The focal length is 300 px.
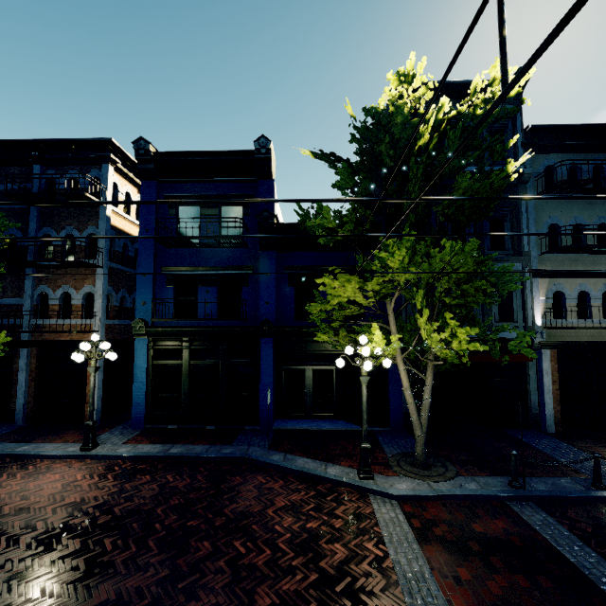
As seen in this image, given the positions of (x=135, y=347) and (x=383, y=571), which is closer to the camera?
(x=383, y=571)

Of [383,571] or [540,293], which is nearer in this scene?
[383,571]

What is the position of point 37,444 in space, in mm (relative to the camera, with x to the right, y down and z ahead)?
(-8916, 4752, 10172)

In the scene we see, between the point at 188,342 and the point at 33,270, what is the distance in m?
7.40

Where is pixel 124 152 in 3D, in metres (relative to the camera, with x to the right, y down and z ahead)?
(-8.10, -6.81, 13.75)

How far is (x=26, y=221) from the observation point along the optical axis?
13031mm

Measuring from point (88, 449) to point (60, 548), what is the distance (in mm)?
4657

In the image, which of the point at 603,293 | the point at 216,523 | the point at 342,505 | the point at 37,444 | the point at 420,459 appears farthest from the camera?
the point at 603,293

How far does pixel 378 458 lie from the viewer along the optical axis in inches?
360

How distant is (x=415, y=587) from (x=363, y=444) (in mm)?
3294

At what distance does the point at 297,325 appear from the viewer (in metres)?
12.2

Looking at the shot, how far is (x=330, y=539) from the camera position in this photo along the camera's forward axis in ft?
19.2

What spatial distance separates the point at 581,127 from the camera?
12438 millimetres

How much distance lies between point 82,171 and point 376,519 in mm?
16548

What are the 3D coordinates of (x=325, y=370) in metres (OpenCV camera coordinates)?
(0.95, 2.90, 12.97)

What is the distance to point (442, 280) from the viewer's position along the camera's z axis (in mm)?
8094

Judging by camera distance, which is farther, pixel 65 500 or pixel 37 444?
pixel 37 444

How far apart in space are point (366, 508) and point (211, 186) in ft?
40.9

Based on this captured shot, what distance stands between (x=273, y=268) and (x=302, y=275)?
4.06 feet

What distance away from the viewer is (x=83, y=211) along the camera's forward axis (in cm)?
1300

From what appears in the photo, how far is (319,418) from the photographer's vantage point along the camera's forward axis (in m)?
12.7

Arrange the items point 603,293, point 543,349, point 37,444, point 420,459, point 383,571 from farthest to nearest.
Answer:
point 603,293 → point 543,349 → point 37,444 → point 420,459 → point 383,571

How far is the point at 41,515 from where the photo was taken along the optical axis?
6.58 meters
